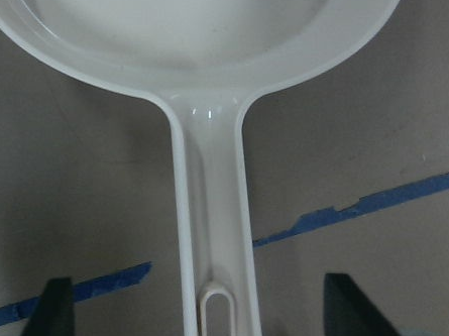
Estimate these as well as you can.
Along the tool's pointing axis, how far past the tip is the pan handle at x=212, y=200?
=> ~58 mm
Relative to my gripper, is the pan handle at x=212, y=200 on the left or the right?
=> Right
